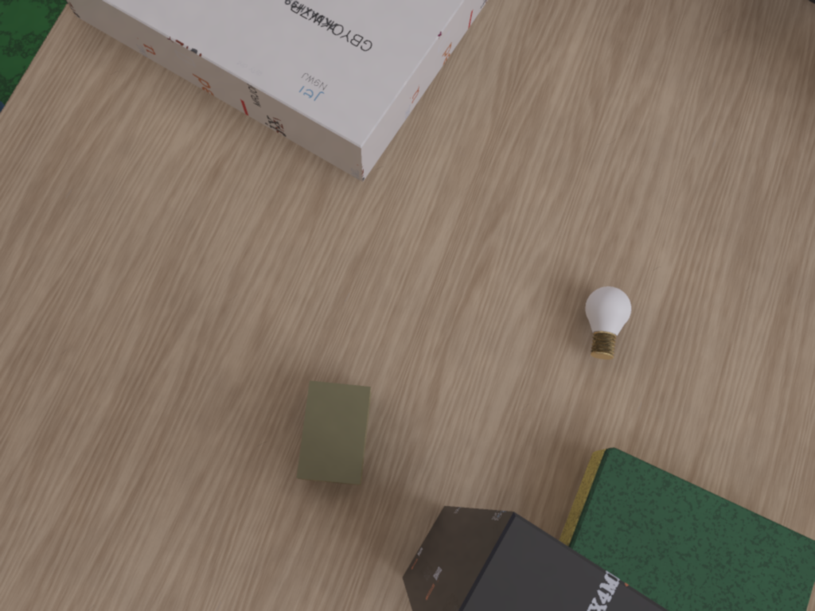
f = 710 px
the bulb near 606,319 camera depth (centimetres) = 35.7
sensor-to-surface at 295,73 distance (centimetres) = 36.4
the surface at 318,13 to the surface at 712,539 depth separation (centimetres) = 5.1
the surface at 366,123 camera distance (centimetres) = 35.8
